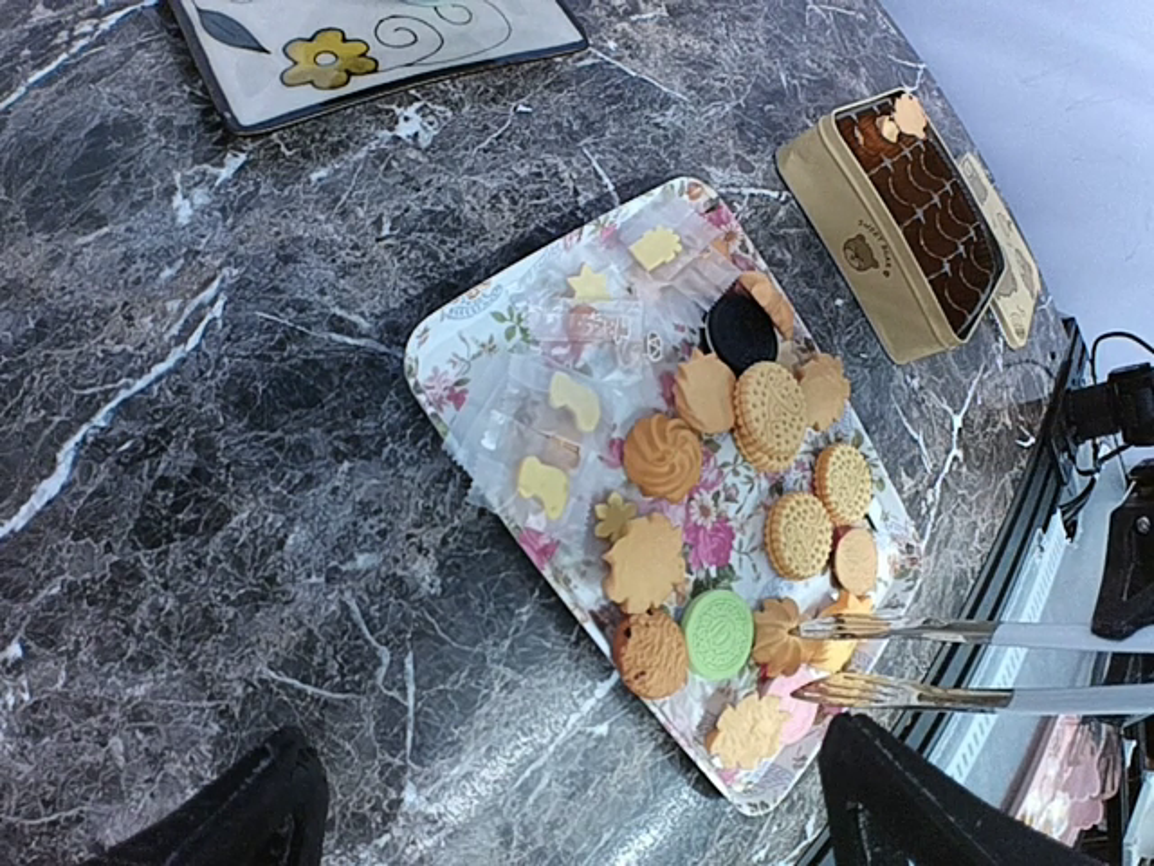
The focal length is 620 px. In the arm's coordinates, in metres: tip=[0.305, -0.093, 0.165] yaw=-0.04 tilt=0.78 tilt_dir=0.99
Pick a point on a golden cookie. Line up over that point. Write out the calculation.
Golden cookie: pixel (662, 446)
Where the gripper would land: (398, 655)
Offset right in the picture ≈ 0.113 m
Offset up in the picture ≈ 0.088 m
Picture right, in the arm's axes = (cos(yaw), sin(yaw)) = (cos(-0.04), sin(-0.04)) = (0.999, -0.040)
Picture up, in the arm's axes = (-sin(yaw), cos(yaw)) = (0.040, 0.999)
Move = offset right × picture right + offset up × picture up = 0.113 × (0.999, -0.040) + 0.088 × (0.040, 0.999) = (0.116, 0.083) m
New position = tip + move = (0.305, -0.093) + (0.116, 0.083) = (0.421, -0.010) m
Distance to move = √(0.116² + 0.083²) = 0.143 m
Lined up to begin with (within 0.02 m)? 0.143 ≥ 0.02, so no
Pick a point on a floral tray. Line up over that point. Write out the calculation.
Floral tray: pixel (718, 518)
Where the gripper would land: (398, 655)
Offset right in the picture ≈ 0.156 m
Offset up in the picture ≈ 0.057 m
Picture right, in the arm's axes = (cos(yaw), sin(yaw)) = (cos(-0.04), sin(-0.04)) = (0.999, -0.040)
Picture up, in the arm's axes = (-sin(yaw), cos(yaw)) = (0.040, 0.999)
Move = offset right × picture right + offset up × picture up = 0.156 × (0.999, -0.040) + 0.057 × (0.040, 0.999) = (0.158, 0.051) m
New position = tip + move = (0.305, -0.093) + (0.158, 0.051) = (0.463, -0.042) m
Distance to move = √(0.158² + 0.051²) = 0.166 m
Lined up to begin with (within 0.02 m)? 0.166 ≥ 0.02, so no
